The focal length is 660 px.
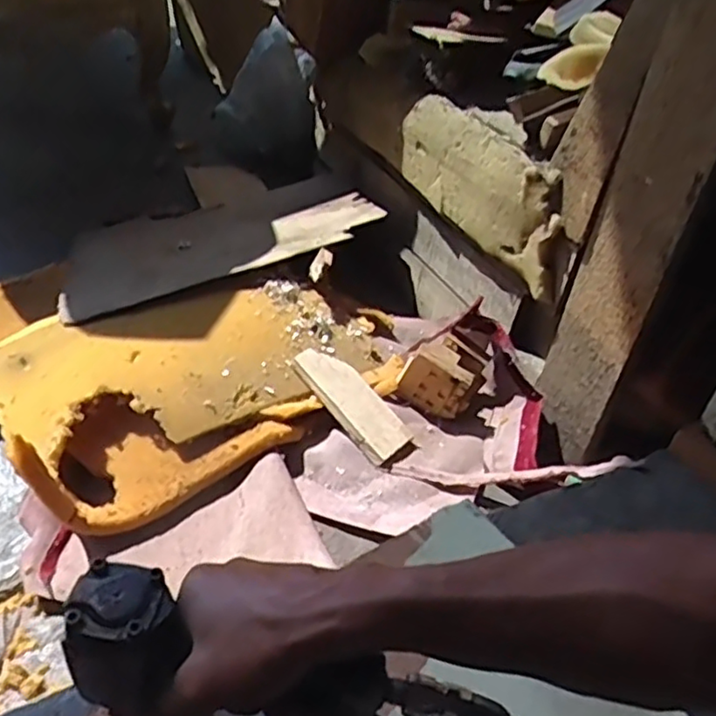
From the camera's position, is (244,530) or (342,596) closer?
(342,596)

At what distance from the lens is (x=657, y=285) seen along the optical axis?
0.666 metres

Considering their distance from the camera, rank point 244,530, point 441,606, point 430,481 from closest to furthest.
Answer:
point 441,606, point 244,530, point 430,481

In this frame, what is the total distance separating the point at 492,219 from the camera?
830 millimetres

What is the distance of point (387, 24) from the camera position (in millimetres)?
952

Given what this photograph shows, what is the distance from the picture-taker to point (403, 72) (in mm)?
926

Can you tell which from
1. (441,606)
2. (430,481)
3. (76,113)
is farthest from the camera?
(76,113)

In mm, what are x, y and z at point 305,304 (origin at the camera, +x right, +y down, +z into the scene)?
(-75, -77, 943)

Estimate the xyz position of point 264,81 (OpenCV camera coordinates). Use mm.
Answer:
(-186, -546, 1308)

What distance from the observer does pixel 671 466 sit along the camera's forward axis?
692 millimetres

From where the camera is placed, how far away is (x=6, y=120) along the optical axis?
1459mm

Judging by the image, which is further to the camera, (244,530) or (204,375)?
(204,375)

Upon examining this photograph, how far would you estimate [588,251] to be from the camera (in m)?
0.739

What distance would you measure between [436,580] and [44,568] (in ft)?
1.691

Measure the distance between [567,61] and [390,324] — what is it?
0.462m

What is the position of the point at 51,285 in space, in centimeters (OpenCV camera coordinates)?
(-44.8, -10.5, 96.6)

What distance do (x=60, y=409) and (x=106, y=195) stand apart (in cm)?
60.9

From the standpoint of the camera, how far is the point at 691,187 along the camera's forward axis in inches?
23.39

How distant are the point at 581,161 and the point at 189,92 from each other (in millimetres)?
1311

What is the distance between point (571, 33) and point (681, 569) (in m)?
0.623

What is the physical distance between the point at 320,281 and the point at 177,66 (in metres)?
1.133

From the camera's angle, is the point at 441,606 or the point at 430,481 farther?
the point at 430,481

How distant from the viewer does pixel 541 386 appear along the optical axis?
84.2 cm
